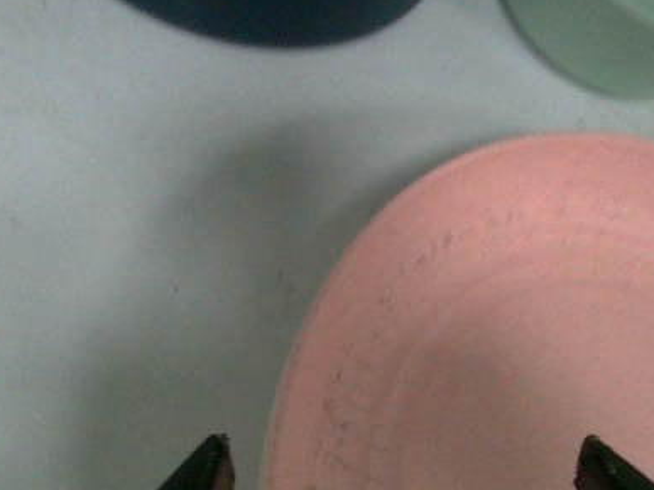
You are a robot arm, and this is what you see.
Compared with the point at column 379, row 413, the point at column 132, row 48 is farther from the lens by 0.045 m.
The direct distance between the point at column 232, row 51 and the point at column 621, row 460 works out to 0.177 m.
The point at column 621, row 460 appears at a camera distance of 0.091 m.
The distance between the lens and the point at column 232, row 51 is 0.224 m.
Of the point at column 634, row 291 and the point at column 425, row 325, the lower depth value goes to the point at column 425, row 325.
